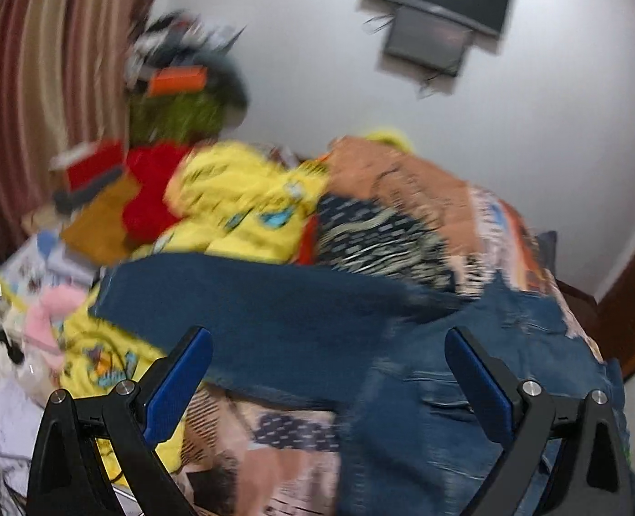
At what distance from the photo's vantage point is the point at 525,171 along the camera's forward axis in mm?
1214

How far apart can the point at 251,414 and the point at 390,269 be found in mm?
243

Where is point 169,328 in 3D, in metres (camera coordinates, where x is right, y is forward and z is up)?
(-0.180, 0.299, -0.087)

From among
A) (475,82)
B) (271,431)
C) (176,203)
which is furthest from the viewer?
(475,82)

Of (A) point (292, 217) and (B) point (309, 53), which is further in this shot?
(B) point (309, 53)

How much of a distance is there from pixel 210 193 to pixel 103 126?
1.300 metres

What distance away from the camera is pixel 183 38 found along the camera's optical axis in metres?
1.002

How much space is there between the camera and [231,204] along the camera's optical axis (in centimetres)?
46.7

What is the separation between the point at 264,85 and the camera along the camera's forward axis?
4.503 ft

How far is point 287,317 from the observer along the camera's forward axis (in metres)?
0.325

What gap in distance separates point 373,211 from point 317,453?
0.344m

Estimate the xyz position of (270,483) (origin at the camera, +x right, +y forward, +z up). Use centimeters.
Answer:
(-4.9, 20.8, -22.4)

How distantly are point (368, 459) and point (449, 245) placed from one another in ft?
1.617

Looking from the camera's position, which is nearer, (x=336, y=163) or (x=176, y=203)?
(x=176, y=203)

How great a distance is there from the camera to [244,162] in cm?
52.4

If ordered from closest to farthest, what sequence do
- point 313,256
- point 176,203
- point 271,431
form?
point 271,431 → point 313,256 → point 176,203

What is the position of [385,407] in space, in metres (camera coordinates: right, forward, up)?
(0.070, 0.259, -0.158)

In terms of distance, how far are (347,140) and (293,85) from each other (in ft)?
3.031

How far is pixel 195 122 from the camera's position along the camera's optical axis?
4.139ft

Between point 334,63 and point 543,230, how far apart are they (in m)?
1.619

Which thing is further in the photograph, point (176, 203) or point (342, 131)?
point (342, 131)

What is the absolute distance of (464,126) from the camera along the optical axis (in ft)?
3.968

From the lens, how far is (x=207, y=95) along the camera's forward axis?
1246 mm
